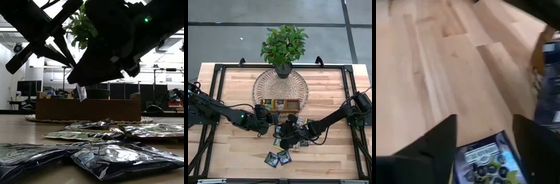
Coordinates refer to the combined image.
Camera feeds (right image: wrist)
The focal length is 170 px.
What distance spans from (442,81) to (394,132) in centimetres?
8.6

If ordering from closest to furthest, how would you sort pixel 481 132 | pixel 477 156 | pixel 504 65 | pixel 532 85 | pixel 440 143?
1. pixel 440 143
2. pixel 477 156
3. pixel 481 132
4. pixel 532 85
5. pixel 504 65

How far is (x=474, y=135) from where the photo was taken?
17.8 cm

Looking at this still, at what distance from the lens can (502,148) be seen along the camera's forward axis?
162 mm

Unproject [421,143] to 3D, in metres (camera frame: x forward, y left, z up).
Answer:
(0.066, 0.019, -0.021)

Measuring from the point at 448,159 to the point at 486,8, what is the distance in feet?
1.126

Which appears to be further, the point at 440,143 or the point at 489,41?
the point at 489,41

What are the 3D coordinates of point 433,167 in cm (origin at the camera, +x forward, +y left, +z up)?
(6.1, 1.2, -2.8)

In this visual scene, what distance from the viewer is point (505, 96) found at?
209mm

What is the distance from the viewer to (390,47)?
0.269 m

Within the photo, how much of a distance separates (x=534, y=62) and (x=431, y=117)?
0.523 feet

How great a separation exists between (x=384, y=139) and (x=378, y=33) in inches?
8.10

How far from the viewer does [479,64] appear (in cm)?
24.6

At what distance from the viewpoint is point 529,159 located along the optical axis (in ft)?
0.271

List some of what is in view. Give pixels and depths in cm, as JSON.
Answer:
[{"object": "dark blue sachet", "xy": [487, 164], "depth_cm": 15.2}]

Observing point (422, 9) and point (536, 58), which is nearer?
point (536, 58)

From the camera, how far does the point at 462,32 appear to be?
11.58 inches

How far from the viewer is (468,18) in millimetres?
325
